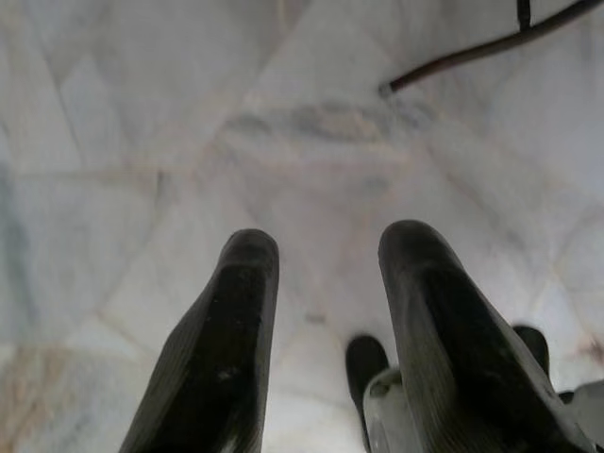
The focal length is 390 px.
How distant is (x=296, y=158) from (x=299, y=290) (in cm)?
23.9

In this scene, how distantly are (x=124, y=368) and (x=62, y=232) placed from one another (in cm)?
28.0

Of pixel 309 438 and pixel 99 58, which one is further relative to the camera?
pixel 99 58

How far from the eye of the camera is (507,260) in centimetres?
65.5

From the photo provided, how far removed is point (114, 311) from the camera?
0.685m

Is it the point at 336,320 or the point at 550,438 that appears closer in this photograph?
the point at 550,438

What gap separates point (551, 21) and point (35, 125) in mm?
963

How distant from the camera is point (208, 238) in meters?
0.690

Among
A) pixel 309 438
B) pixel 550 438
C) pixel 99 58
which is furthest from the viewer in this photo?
pixel 99 58

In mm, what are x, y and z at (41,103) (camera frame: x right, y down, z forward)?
(-573, -270, 813)

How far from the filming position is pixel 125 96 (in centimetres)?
79.5

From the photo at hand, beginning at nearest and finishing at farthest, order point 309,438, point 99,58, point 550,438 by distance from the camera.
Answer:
point 550,438, point 309,438, point 99,58

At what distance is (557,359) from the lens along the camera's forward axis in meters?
0.632

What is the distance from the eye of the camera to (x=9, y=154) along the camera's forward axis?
0.780m

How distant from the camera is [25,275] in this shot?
70.4 cm

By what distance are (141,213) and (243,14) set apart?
0.477m

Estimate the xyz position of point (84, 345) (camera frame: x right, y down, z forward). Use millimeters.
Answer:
(-400, 212, 680)

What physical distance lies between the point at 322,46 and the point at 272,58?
0.102 metres

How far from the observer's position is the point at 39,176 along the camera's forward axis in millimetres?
753

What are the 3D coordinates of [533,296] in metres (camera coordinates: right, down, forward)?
(0.387, 0.117, 0.646)

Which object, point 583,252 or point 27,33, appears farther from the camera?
point 27,33

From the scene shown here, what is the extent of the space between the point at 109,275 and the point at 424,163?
0.607m

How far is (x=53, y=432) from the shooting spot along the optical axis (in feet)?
2.184
